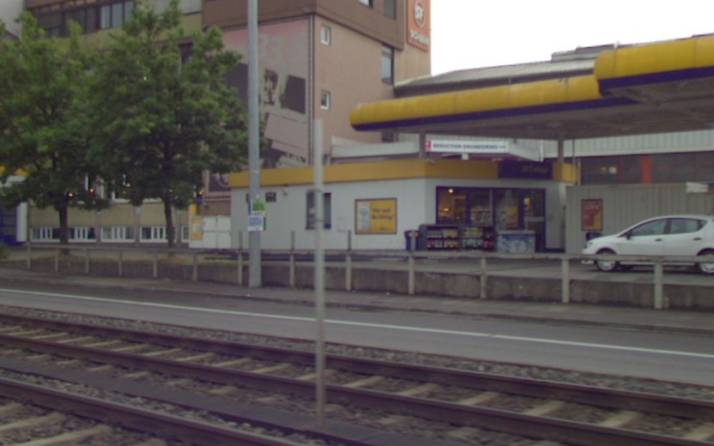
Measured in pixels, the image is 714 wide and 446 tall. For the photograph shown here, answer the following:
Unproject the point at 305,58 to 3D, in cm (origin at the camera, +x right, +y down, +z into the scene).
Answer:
(-256, -776, 4134)

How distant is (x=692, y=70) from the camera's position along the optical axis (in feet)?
63.9

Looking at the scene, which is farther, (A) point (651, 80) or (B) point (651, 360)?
(A) point (651, 80)

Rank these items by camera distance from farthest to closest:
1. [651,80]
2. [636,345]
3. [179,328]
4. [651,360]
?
[651,80] > [179,328] > [636,345] > [651,360]

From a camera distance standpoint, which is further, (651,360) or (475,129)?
(475,129)

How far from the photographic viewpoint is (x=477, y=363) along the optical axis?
11.3 metres

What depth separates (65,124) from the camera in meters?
29.0

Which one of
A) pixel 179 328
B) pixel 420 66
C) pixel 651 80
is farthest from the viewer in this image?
pixel 420 66

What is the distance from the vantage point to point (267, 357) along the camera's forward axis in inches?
434

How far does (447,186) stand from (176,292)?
31.7 ft

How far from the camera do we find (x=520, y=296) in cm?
1956

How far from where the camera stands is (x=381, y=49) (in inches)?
1877

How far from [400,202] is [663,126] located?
8794 millimetres

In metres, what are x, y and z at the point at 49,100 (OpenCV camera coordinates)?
(-10.91, -4.20, 29.70)

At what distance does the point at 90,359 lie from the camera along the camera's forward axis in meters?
11.2

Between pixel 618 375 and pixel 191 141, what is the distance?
18864 millimetres

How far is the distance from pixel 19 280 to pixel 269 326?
18.6m

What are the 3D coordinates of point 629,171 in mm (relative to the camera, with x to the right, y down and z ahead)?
(13503, -2497, 43537)

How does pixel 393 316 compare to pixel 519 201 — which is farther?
pixel 519 201

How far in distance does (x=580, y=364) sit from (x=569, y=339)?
377cm

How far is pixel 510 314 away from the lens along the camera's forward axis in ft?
61.2

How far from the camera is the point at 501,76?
5040cm

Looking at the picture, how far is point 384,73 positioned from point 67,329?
40.2 m
